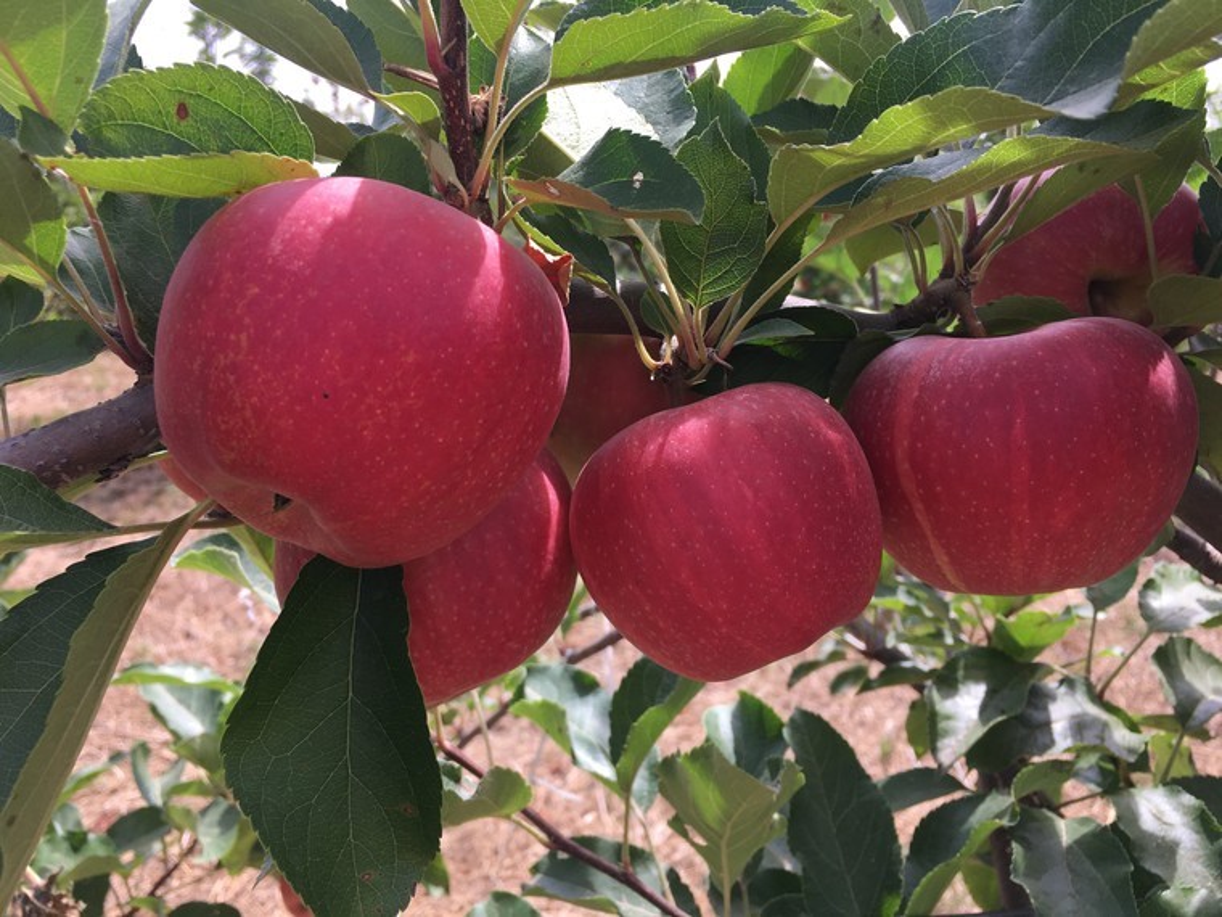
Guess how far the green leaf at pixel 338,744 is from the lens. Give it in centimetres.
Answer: Approximately 36.7 centimetres.
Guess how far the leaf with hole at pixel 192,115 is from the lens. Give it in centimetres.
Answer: Approximately 35.2 centimetres.
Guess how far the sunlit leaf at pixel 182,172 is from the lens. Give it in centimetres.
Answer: Approximately 33.9 centimetres.
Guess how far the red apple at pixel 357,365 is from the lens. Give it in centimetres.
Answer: Approximately 33.2 centimetres.
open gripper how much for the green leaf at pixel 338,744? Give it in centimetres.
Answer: Around 4.6 centimetres, I'd say.
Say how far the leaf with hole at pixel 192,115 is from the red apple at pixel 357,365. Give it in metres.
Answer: Looks like 0.070 metres.
